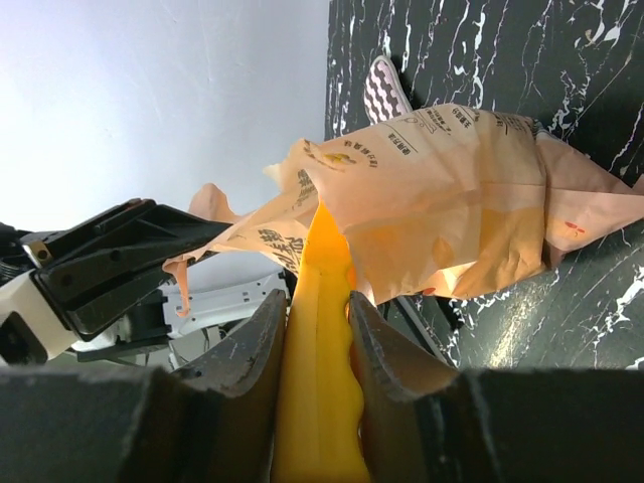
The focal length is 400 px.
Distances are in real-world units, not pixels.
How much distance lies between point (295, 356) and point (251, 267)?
0.922m

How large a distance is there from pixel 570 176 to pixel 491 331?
198 mm

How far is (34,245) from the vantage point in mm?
253

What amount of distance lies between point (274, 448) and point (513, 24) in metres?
0.349

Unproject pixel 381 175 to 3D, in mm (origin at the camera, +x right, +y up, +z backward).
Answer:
(30, 37, -209)

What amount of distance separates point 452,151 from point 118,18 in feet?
2.144

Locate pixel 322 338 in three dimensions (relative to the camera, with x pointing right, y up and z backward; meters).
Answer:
(-0.001, -0.026, -0.112)

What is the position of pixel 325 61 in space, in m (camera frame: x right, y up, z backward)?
(-0.001, 0.357, -0.763)

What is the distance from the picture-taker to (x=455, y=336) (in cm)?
46.3

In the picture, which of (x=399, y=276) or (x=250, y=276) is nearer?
(x=399, y=276)

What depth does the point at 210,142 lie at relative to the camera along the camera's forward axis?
796mm

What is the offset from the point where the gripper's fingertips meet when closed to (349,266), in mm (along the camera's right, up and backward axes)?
(11, 11, -6)

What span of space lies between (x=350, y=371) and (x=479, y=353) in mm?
367

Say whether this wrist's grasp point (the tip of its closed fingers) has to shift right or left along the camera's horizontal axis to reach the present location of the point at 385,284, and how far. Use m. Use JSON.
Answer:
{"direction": "right", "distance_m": 0.032}

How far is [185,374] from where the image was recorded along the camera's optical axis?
7.0cm

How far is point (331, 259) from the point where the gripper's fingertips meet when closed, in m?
0.017

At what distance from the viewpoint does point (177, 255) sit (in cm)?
28.1

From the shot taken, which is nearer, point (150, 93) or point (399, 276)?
point (399, 276)

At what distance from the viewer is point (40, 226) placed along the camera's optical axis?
803mm

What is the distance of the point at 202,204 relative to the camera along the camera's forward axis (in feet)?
1.117

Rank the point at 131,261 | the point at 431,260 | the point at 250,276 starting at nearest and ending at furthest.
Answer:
1. the point at 431,260
2. the point at 131,261
3. the point at 250,276

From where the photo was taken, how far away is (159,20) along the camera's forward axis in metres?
0.646

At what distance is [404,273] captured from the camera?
21.0 centimetres

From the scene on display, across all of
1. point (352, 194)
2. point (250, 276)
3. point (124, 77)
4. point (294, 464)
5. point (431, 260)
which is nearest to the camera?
point (294, 464)

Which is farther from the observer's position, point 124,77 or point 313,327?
point 124,77

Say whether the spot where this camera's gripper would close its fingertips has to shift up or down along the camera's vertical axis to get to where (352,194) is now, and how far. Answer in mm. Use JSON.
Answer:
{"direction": "up", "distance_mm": 45}

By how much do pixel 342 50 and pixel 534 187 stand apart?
19.92 inches
